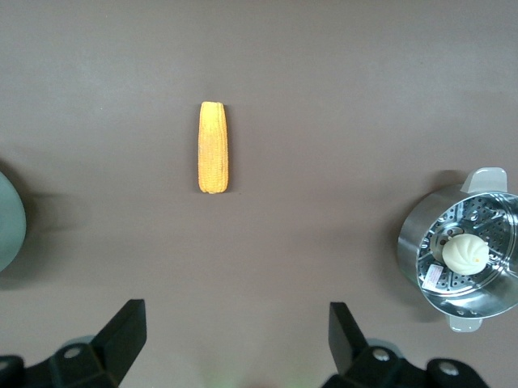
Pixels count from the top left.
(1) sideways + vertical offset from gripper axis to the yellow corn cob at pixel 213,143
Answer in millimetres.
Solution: left 65, up 103
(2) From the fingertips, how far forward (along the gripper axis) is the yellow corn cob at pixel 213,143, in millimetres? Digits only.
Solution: 368
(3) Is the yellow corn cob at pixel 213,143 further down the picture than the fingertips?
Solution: no
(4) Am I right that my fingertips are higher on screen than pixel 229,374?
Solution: yes
